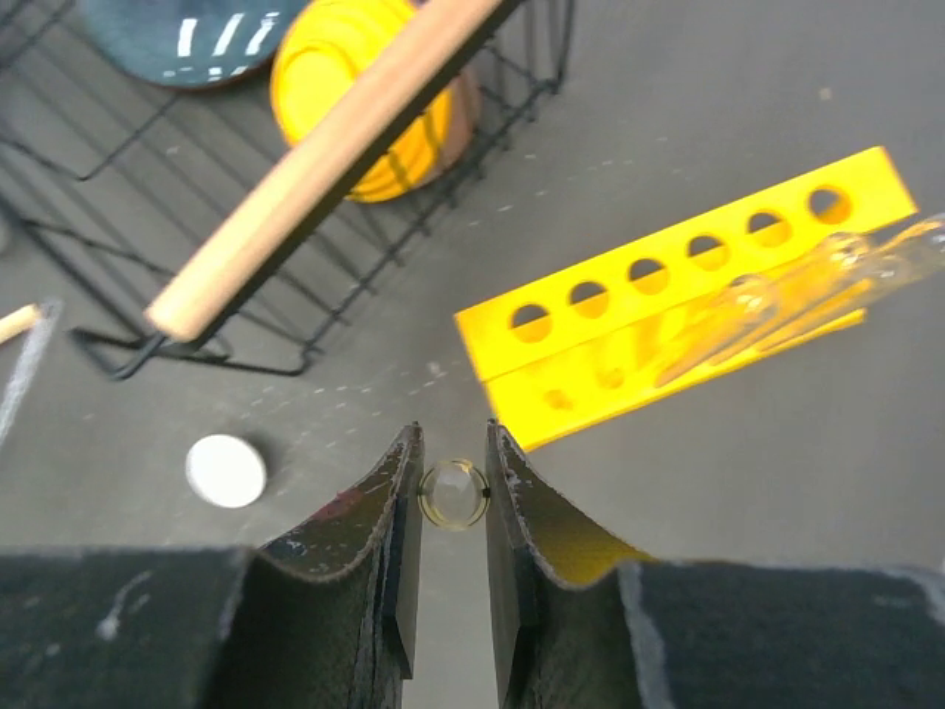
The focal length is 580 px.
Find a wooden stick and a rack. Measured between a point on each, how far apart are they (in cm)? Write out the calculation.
Wooden stick: pixel (208, 281), depth: about 20.4 cm
Rack: pixel (123, 169), depth: about 44.6 cm
Difference in the image plane: about 21.5 cm
Depth difference = 44.6 - 20.4 = 24.2 cm
Distance = sqrt(difference in the image plane^2 + depth difference^2) = sqrt(21.5^2 + 24.2^2) = 32.4 cm
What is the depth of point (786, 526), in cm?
34.9
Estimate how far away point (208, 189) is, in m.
0.428
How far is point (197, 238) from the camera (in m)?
0.428
